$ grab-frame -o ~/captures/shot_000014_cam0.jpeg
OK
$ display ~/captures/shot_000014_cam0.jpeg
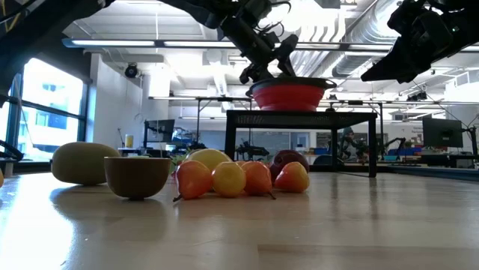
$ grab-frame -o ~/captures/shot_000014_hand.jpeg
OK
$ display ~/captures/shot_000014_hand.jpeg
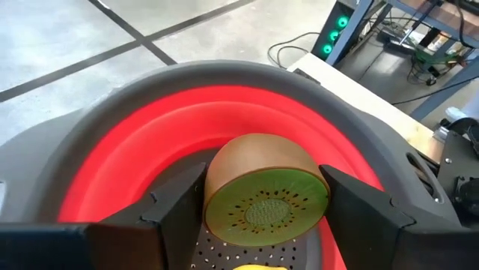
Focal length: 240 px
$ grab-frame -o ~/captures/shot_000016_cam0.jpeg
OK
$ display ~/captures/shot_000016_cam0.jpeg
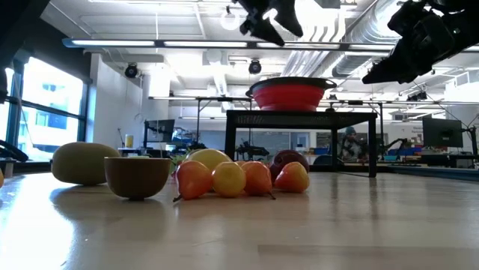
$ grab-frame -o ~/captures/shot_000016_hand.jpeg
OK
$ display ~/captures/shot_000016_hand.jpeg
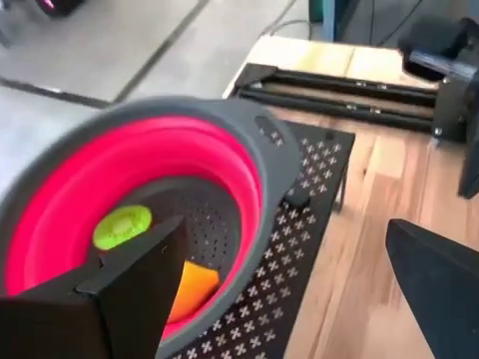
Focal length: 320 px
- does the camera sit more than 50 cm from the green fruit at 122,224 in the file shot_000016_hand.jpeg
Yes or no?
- no
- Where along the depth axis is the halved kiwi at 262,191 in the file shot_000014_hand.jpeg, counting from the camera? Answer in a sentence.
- The camera sees the halved kiwi at 262,191 in the file shot_000014_hand.jpeg at a depth of 8.2 cm.
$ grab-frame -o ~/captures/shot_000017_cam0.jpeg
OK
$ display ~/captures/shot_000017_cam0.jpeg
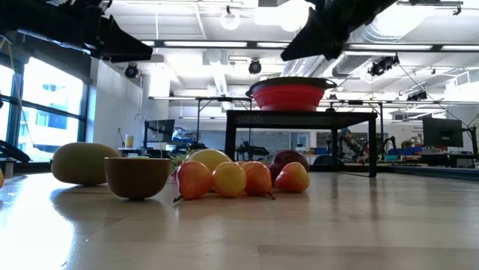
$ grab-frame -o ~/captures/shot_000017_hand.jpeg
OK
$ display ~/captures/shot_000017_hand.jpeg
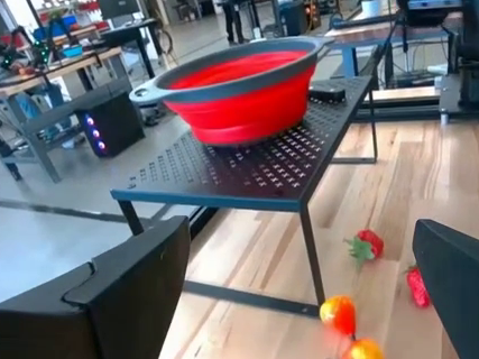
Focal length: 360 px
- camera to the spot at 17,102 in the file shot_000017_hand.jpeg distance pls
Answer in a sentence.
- Relative to the camera, the spot at 17,102 in the file shot_000017_hand.jpeg sits at a depth of 312.6 cm.
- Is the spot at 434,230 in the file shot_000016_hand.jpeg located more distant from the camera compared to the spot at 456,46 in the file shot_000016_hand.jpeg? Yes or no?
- yes
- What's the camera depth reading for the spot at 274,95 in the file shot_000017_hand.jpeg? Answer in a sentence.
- The spot at 274,95 in the file shot_000017_hand.jpeg appears at a camera distance of 35.4 cm.
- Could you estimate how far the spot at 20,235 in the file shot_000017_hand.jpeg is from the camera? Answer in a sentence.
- The camera depth at the spot at 20,235 in the file shot_000017_hand.jpeg is 253.9 cm.
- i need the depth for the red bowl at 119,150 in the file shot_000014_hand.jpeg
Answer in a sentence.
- Seen from the camera, the red bowl at 119,150 in the file shot_000014_hand.jpeg lies at a depth of 14.2 cm.
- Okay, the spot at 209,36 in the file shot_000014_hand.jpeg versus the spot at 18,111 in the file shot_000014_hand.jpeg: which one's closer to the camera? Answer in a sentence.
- The nearer to the camera, of the spot at 209,36 in the file shot_000014_hand.jpeg and the spot at 18,111 in the file shot_000014_hand.jpeg, is the spot at 18,111 in the file shot_000014_hand.jpeg.
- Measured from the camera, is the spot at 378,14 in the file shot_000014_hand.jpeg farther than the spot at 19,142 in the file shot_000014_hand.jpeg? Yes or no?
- yes
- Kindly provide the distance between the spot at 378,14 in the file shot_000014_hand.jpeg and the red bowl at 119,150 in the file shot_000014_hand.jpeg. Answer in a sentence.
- The segment joining the spot at 378,14 in the file shot_000014_hand.jpeg and the red bowl at 119,150 in the file shot_000014_hand.jpeg has a length of 270.0 cm.
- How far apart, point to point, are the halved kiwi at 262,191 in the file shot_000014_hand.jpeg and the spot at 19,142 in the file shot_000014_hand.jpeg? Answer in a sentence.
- The actual distance between the halved kiwi at 262,191 in the file shot_000014_hand.jpeg and the spot at 19,142 in the file shot_000014_hand.jpeg is close to 11.3 cm.
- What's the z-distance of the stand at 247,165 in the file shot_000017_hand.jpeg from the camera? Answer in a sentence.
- The estimated depth of the stand at 247,165 in the file shot_000017_hand.jpeg from the camera is 36.5 cm.
